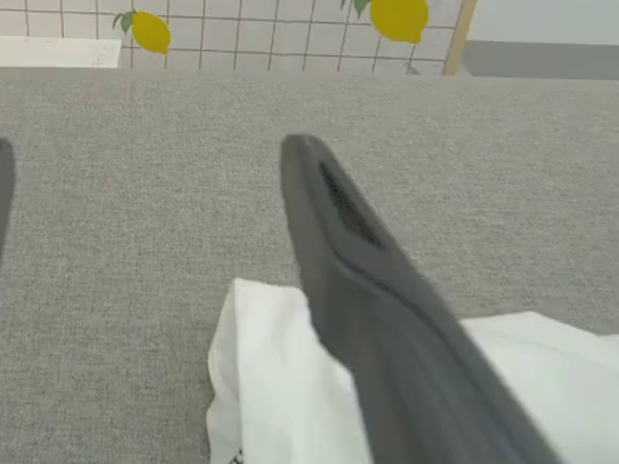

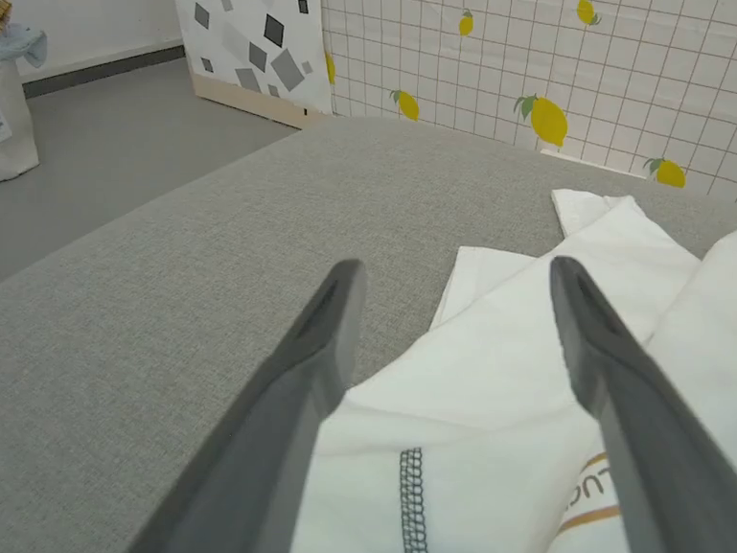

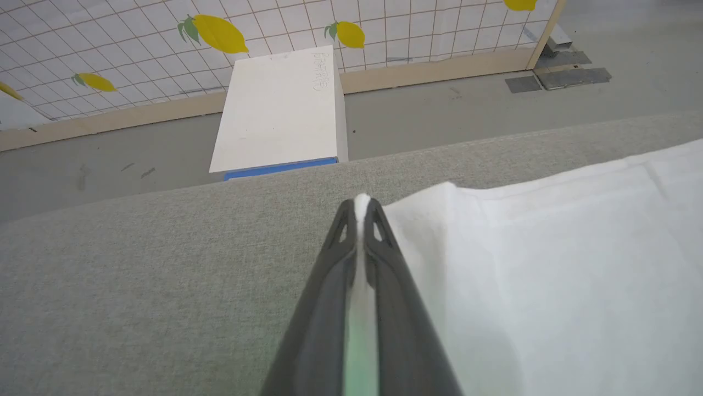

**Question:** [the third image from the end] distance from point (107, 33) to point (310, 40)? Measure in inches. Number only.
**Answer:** 11

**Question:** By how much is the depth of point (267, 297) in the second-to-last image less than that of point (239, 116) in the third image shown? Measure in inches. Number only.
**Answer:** 8

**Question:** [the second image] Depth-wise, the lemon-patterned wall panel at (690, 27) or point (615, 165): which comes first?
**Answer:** lemon-patterned wall panel at (690, 27)

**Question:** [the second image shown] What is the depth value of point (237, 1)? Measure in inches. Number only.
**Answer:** 46

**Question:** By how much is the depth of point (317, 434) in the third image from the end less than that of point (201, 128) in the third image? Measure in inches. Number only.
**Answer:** 19

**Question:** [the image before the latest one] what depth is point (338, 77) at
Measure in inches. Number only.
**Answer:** 45

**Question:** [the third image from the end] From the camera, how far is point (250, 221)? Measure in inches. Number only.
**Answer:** 12

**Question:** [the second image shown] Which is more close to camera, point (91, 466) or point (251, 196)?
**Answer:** point (91, 466)

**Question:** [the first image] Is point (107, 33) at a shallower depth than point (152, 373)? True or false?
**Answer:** False

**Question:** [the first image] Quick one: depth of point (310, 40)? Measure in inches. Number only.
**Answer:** 36

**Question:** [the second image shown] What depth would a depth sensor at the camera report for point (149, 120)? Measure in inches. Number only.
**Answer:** 54

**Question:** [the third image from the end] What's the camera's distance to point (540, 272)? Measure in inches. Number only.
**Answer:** 12

